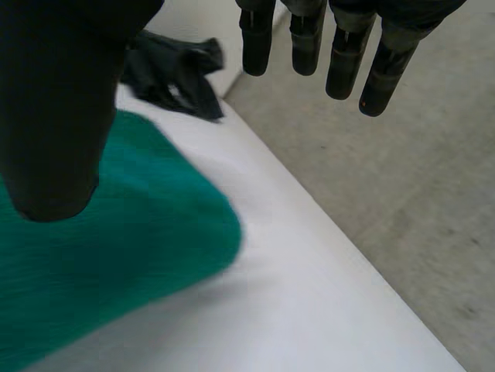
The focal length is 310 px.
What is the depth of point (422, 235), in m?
0.58
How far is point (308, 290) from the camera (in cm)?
35.9
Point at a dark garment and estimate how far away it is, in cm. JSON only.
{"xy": [165, 71], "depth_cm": 48.2}
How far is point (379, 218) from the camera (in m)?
0.63
